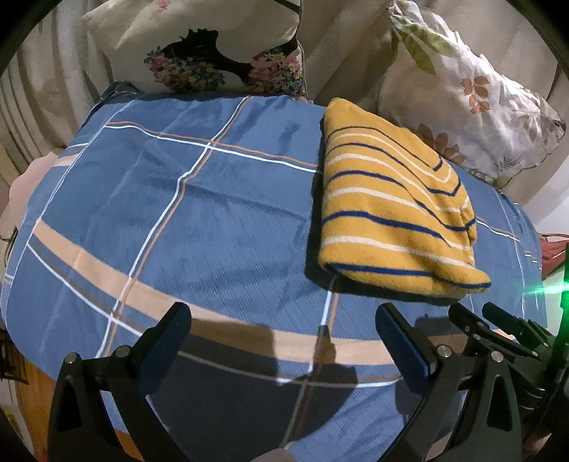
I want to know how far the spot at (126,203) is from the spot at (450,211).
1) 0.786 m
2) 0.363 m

2)

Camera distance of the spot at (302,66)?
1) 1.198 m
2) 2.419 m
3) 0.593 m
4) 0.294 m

4)

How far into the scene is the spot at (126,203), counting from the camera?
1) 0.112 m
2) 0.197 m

2)

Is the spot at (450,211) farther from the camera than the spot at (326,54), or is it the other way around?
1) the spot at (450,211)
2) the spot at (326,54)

2)

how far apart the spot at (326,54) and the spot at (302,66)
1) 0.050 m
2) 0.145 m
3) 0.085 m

1)

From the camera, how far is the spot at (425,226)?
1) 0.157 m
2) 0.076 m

1)

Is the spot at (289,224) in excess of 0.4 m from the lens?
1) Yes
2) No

2)

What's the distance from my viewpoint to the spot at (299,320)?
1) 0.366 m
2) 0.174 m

2)

